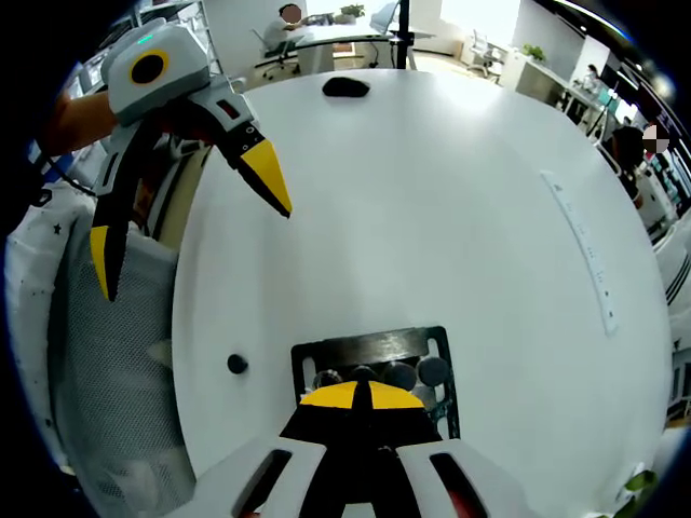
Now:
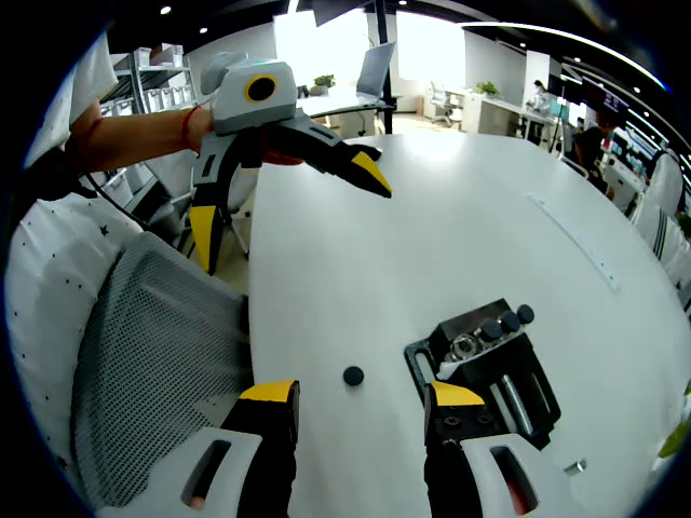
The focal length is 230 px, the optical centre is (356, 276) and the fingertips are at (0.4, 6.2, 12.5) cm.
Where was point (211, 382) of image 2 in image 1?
[150, 333]
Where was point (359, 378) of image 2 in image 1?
[241, 367]
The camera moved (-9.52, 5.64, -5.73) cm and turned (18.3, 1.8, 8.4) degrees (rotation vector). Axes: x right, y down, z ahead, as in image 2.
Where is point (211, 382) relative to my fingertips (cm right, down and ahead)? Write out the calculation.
Same point in image 1: (150, 333)
Lens distortion: too large to triangulate
Estimated depth ≈ 17.1 cm
Right of the camera ≈ -14.0 cm
Down from the camera ≈ 10.3 cm
Offset = (right, down, depth) - fingertips = (-14.0, 10.3, 17.1) - (0.4, 6.2, 12.5) = (-14.4, 4.1, 4.6) cm
Would closing now pinch that exact spot? no
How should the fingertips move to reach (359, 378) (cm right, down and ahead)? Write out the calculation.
Same point in image 1: (241, 367)
Lens distortion: too large to triangulate
Estimated depth ≈ 18.9 cm
Right of the camera ≈ 0.2 cm
Down from the camera ≈ 9.0 cm
Offset = (right, down, depth) - fingertips = (0.2, 9.0, 18.9) - (0.4, 6.2, 12.5) = (-0.2, 2.8, 6.4) cm
Would closing now pinch that exact spot? no
